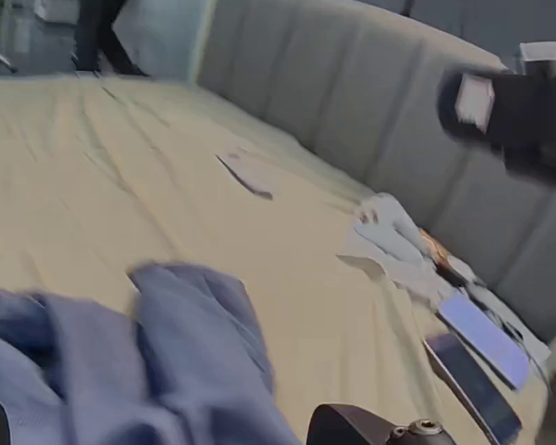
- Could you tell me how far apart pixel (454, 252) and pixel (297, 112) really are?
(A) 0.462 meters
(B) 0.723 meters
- A
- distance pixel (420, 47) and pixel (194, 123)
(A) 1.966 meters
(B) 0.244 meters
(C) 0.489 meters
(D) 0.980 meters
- C
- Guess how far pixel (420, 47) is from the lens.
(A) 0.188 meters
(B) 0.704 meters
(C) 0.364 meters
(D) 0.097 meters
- B
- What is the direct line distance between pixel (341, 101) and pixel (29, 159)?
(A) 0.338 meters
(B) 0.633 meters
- B
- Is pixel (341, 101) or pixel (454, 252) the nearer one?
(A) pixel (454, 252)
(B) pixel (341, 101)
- A
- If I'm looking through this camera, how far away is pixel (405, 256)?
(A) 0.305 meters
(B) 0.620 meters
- B
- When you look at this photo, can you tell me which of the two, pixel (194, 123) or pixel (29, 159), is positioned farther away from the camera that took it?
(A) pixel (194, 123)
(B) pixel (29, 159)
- A
